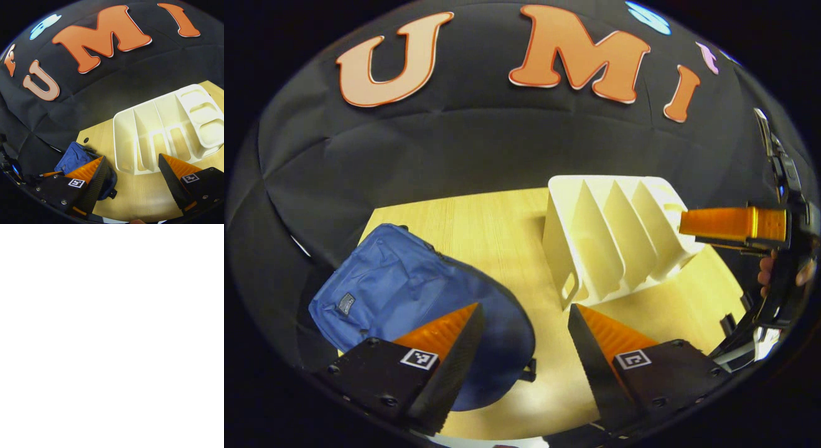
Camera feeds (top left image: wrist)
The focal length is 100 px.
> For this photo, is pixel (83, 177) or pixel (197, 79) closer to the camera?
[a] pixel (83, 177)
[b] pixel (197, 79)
a
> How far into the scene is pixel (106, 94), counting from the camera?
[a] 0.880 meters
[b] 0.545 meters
b
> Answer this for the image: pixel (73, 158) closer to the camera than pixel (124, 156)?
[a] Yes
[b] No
b
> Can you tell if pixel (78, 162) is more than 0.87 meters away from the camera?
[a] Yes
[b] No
b
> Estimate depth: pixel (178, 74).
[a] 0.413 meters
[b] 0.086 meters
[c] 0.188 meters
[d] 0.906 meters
a
